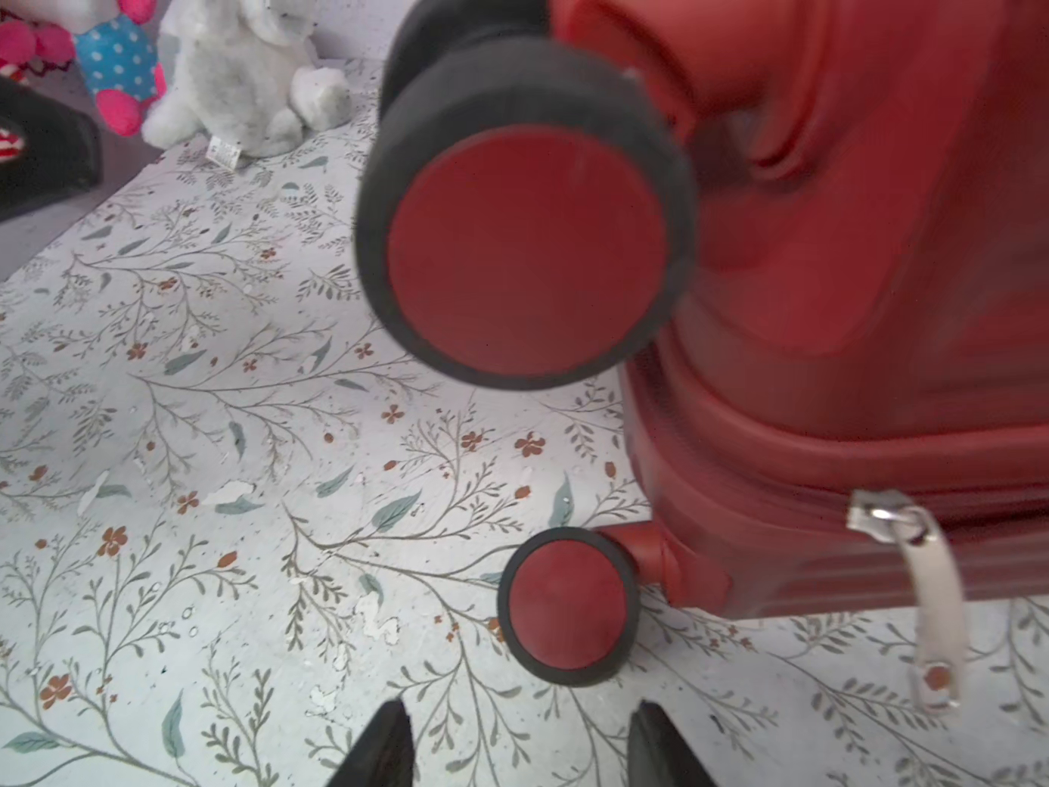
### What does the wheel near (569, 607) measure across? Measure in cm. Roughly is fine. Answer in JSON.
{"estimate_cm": 5}

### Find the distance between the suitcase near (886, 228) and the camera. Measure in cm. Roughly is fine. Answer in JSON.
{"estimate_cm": 8}

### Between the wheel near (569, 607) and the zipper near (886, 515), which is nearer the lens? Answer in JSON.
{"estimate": "zipper"}

